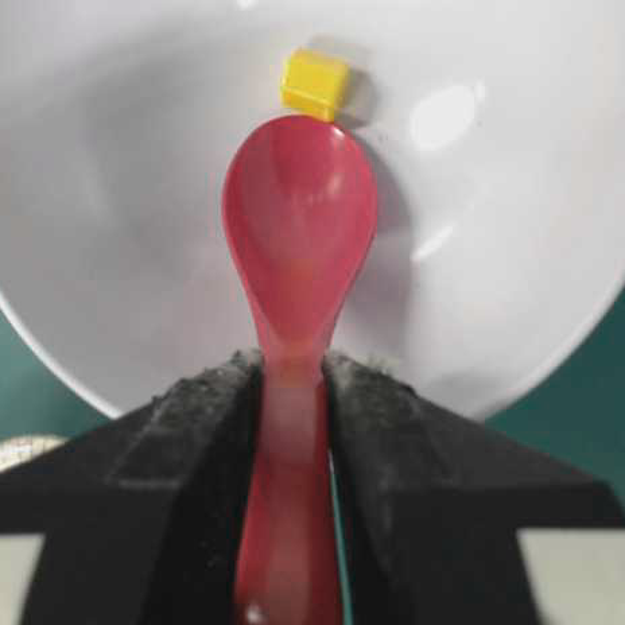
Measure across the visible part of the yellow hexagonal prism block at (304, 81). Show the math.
Real size ≈ 1.7 cm
Edges: (281, 73), (346, 95)
Size in pixels = √((346 − 281)² + (95 − 73)²) = 69 px
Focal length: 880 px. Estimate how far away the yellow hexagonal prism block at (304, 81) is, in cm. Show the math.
Distance from the camera = focal length × real size / size in pixels = 880 × 1.7 / 69 = 21.7 cm
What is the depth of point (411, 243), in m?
0.226
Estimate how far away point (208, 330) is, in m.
0.214
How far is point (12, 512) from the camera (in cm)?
8.0
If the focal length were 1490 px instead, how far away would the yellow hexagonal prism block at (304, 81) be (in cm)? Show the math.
Distance from the camera = focal length × real size / size in pixels = 1490 × 1.7 / 69 = 36.7 cm
